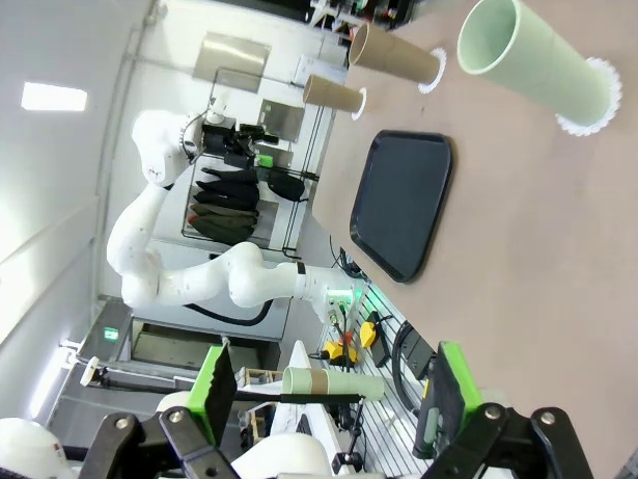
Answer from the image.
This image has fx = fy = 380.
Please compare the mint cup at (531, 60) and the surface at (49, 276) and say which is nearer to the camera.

mint cup at (531, 60)

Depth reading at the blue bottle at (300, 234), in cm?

No blue bottle in this image.

